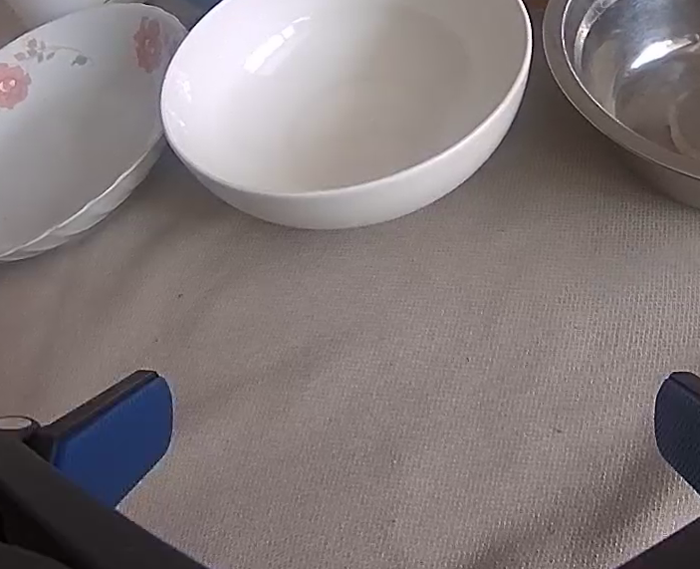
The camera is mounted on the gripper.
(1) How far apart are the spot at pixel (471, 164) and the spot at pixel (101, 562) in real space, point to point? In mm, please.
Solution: Somewhere around 235 millimeters.
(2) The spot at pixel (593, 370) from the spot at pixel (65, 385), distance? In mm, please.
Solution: Approximately 224 millimeters.
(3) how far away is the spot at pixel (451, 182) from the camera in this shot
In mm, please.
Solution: 281 millimeters or so.
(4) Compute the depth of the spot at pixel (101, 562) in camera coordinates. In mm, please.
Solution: Maybe 65 millimeters.
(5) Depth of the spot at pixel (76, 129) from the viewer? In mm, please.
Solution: Depth: 402 millimeters.
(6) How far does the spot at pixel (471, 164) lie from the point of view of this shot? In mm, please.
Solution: I'd say 277 millimeters.
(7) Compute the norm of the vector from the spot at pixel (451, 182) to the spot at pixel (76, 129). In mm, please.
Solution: Just about 237 millimeters.
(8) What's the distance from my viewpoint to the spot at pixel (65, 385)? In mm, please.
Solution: Its depth is about 316 millimeters.
